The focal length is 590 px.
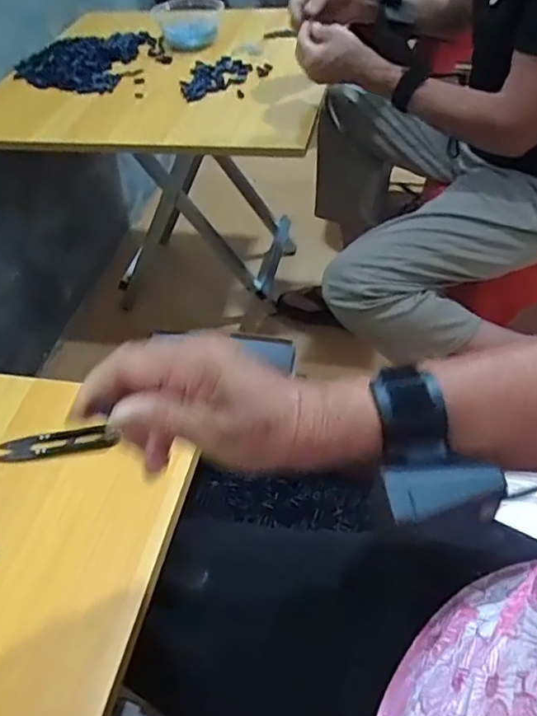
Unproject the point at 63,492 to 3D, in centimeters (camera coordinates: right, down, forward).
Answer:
(-15.2, 10.0, 44.1)

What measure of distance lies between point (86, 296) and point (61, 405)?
84.9 centimetres

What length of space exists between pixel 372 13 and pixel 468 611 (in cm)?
84.6

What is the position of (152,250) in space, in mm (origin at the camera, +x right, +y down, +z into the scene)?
(-294, -271, 1484)

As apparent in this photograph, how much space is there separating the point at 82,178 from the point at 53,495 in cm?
93.0

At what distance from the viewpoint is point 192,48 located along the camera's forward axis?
1020 mm

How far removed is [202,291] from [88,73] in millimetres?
651

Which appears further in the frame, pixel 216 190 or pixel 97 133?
pixel 216 190

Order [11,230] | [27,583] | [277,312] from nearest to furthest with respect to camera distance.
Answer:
[27,583], [11,230], [277,312]

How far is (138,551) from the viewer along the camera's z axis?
40.5cm

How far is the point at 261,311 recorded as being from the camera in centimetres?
128.0

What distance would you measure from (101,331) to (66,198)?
0.306m

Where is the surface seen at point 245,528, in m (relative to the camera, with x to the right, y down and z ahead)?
(-0.017, 0.125, 0.433)

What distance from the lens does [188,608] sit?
429 mm

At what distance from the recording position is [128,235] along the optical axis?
4.450 feet

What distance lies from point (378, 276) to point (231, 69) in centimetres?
44.2

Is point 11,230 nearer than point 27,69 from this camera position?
No

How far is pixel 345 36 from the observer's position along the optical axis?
2.482 ft

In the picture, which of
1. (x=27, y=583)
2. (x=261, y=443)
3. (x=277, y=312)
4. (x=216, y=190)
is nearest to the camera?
(x=261, y=443)

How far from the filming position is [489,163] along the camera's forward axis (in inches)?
33.48

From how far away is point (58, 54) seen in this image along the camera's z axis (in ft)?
3.297

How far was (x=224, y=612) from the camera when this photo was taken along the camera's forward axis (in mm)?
418

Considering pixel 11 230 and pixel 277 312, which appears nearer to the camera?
pixel 11 230
